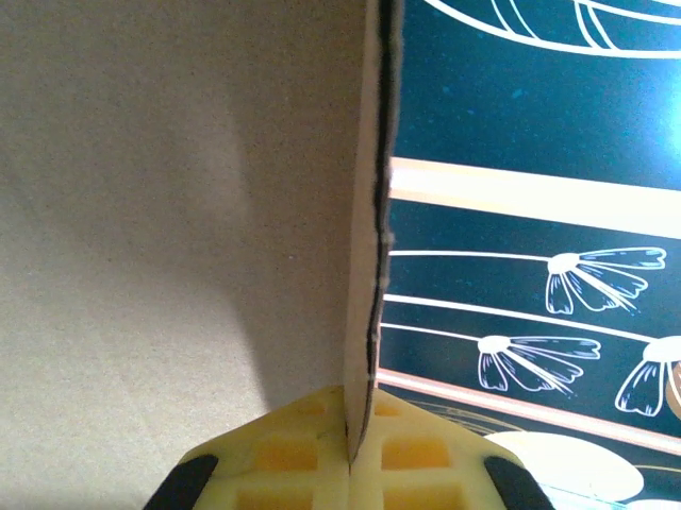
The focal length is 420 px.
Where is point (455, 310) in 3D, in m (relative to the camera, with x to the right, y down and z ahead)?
(0.130, 0.059, 0.466)

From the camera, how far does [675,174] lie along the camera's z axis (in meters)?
0.30

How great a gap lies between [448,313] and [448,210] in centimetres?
14.7

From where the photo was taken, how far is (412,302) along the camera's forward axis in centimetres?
47.7

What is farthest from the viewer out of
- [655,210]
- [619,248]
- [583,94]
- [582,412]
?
[582,412]

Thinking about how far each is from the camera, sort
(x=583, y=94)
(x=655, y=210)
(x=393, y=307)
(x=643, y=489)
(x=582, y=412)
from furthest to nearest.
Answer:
(x=643, y=489) → (x=582, y=412) → (x=393, y=307) → (x=655, y=210) → (x=583, y=94)

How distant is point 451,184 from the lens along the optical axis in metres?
0.35

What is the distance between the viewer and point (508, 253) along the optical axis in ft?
1.27

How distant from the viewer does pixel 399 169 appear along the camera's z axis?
35.6 centimetres

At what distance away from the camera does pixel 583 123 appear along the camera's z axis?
0.947ft

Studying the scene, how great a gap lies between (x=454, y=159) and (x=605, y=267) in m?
0.17

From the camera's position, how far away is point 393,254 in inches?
16.97

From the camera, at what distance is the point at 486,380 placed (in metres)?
0.55

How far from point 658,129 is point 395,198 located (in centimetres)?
19.4

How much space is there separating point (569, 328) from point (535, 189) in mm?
185

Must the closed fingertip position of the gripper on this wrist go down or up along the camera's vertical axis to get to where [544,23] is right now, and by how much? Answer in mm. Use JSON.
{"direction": "up", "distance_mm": 177}

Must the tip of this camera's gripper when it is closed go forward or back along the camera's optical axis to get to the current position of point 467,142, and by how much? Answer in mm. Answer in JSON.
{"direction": "forward", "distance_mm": 229}

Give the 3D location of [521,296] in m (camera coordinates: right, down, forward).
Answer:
(0.185, 0.040, 0.423)

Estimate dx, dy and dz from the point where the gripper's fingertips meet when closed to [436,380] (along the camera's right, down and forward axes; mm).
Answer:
(135, 138, 490)

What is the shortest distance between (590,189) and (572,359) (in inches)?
9.22

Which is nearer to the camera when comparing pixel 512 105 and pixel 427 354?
pixel 512 105

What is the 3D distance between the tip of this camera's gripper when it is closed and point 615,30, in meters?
0.28

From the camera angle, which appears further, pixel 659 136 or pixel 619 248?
pixel 619 248

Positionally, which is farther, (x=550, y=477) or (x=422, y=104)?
(x=550, y=477)

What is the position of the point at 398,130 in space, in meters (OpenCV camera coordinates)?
(0.047, -0.101, 0.332)

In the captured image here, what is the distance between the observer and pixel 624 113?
0.28m

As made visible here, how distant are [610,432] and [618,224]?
1.195 ft
